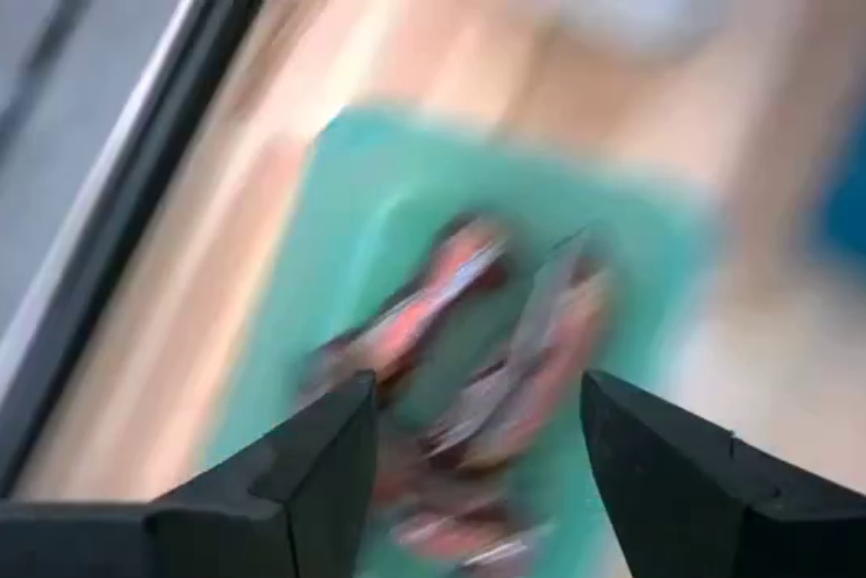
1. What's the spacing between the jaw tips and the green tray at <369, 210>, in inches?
about 5.7 inches
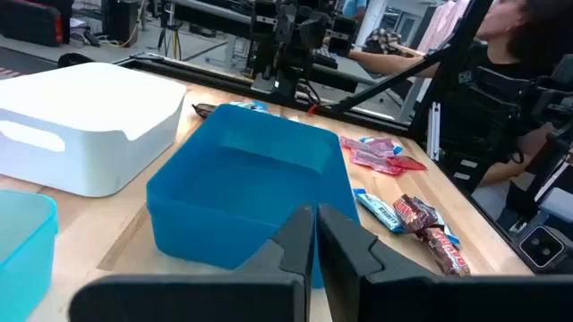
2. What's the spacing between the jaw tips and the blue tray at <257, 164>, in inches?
about 13.1 inches
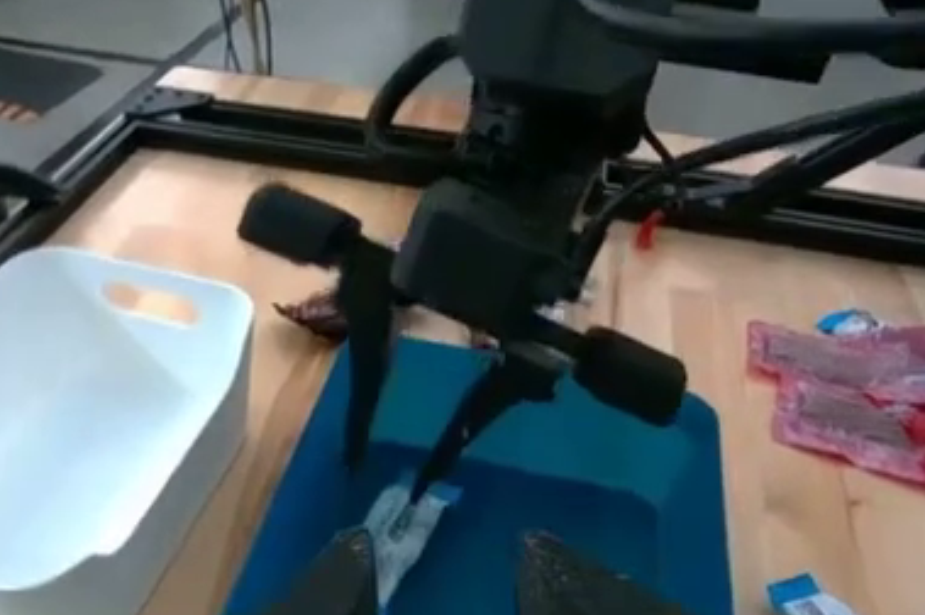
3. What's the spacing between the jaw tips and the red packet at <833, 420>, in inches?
about 17.4 inches
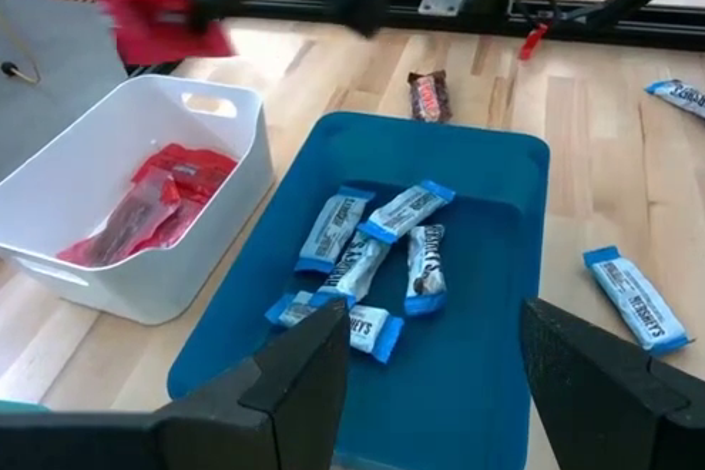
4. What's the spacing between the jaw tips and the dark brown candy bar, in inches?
about 15.6 inches
